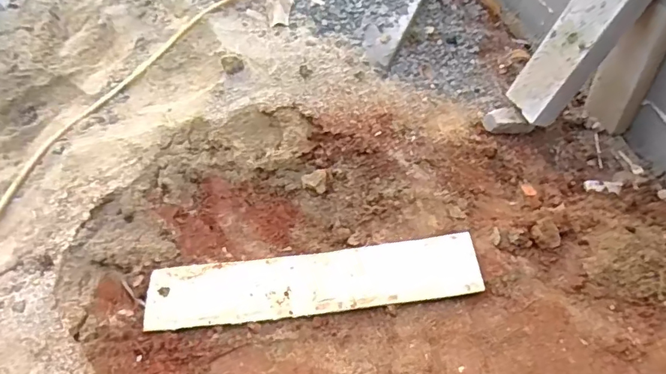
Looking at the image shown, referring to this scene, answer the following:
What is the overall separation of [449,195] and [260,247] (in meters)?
0.66

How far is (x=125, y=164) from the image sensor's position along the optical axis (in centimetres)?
161.9

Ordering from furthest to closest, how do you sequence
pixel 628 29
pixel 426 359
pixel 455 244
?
pixel 628 29 → pixel 455 244 → pixel 426 359

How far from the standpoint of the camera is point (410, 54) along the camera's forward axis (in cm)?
201.6

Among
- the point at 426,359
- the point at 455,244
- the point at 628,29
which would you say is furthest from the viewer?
the point at 628,29

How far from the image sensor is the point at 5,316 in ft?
4.35

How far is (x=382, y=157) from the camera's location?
5.424 feet

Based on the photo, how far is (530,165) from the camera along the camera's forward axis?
5.979ft

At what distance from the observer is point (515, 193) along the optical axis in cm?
170.8

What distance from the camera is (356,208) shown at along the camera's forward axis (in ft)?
5.24

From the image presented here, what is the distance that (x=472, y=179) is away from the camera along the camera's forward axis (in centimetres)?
167.8

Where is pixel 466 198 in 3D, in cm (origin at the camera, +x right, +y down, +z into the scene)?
(45.5, 3.8, 163.8)

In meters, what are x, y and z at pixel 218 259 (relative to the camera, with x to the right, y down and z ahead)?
(-0.373, 0.235, 1.560)

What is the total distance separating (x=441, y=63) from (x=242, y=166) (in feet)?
3.17

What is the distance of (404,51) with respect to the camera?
2009 millimetres

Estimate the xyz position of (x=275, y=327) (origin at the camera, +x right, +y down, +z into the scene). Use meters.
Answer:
(-0.168, 0.413, 1.410)

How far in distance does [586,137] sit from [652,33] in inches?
17.84

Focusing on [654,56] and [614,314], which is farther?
[654,56]

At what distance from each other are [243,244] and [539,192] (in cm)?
105.2

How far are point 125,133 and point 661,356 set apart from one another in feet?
5.76

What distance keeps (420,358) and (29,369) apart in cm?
103.7

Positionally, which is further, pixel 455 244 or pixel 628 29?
pixel 628 29
